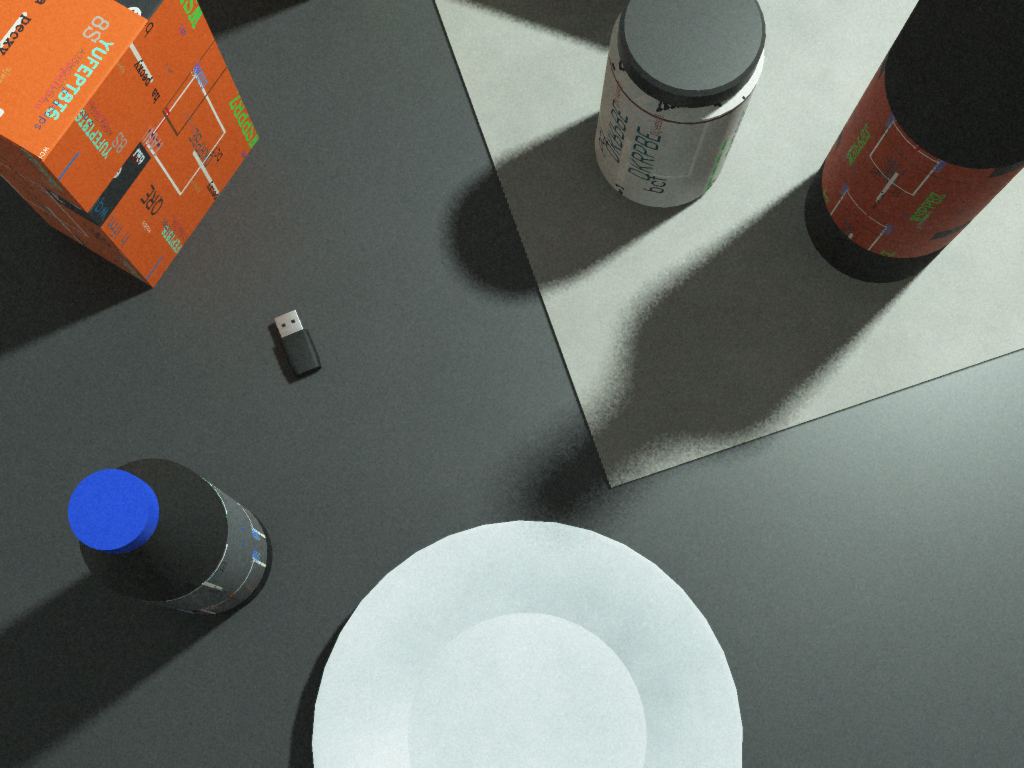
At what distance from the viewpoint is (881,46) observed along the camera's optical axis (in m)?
0.702

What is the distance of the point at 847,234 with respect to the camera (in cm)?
63.2

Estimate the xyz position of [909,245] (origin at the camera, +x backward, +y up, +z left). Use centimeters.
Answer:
(-61.4, 6.7, -19.1)

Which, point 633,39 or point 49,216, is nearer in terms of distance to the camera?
point 633,39

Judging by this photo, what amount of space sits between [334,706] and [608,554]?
0.489 feet

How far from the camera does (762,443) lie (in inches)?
25.67

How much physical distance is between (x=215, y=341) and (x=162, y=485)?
177mm

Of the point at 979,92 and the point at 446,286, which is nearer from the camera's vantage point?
the point at 979,92

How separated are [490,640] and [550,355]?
14.8 cm

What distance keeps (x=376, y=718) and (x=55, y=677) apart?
0.160 m

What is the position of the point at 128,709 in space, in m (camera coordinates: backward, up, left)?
(-0.621, -0.158, 0.186)

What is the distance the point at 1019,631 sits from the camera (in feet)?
2.067

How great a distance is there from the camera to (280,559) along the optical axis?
2.093ft

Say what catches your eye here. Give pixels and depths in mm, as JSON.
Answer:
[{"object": "bottle", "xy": [170, 538], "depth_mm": 494}]

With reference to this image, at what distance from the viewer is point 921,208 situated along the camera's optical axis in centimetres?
57.1

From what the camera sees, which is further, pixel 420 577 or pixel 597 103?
pixel 597 103

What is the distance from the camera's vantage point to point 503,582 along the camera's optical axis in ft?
2.051

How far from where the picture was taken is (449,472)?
64.8cm
